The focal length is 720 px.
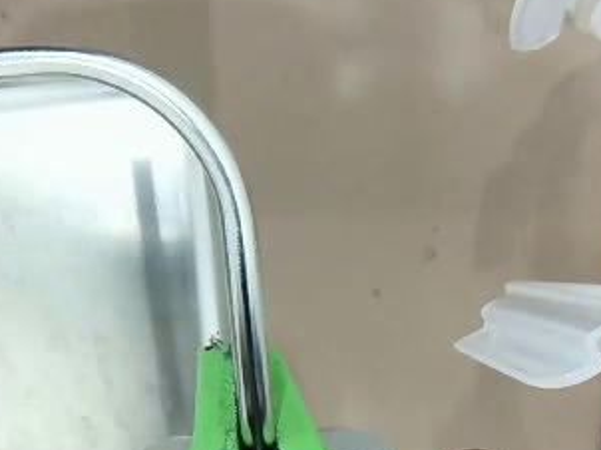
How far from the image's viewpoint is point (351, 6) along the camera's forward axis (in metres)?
0.26

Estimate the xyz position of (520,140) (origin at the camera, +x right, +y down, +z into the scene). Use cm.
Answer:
(8.0, -3.1, 25.5)

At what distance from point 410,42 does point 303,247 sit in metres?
0.09

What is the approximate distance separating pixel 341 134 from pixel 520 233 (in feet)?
0.25

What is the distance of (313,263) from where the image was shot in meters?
0.28

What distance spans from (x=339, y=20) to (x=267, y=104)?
4.1cm

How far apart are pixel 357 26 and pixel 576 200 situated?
0.10m

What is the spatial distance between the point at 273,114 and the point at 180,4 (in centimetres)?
5.6

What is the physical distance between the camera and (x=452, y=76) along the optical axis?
255mm

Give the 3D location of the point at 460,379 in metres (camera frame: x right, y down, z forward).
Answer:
(0.063, 0.060, 0.274)

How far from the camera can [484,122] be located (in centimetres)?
25.6

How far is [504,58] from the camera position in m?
0.25

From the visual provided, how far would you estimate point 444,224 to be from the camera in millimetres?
265

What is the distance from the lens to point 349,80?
0.26 meters

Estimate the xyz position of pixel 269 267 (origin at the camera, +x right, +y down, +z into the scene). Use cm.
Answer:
(-1.2, 1.6, 27.7)

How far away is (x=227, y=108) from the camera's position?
0.27m

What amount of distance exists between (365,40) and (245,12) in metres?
0.05

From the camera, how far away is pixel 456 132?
0.26 meters
